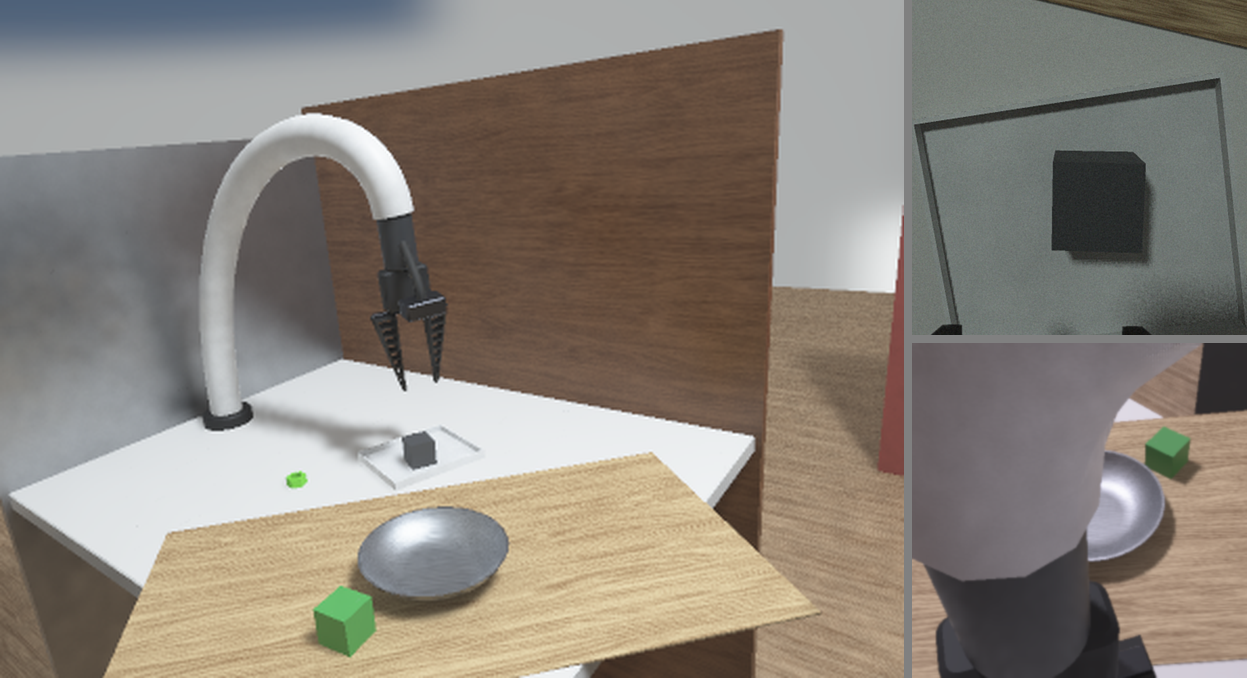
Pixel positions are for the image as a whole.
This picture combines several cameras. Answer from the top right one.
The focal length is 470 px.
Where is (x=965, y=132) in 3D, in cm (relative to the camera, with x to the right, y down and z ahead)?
(-5.8, -1.8, 23.7)

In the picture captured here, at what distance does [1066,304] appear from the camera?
25.3 cm

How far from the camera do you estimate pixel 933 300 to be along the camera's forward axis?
254mm

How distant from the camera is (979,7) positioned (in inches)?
9.05

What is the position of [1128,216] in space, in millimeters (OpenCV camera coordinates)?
(20, 21, 205)

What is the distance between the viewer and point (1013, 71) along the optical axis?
0.23 meters

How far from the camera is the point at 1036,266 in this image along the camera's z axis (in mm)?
249

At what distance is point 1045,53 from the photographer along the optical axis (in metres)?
0.23

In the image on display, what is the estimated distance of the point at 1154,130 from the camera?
0.784ft

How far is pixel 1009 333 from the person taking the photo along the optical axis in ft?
0.84

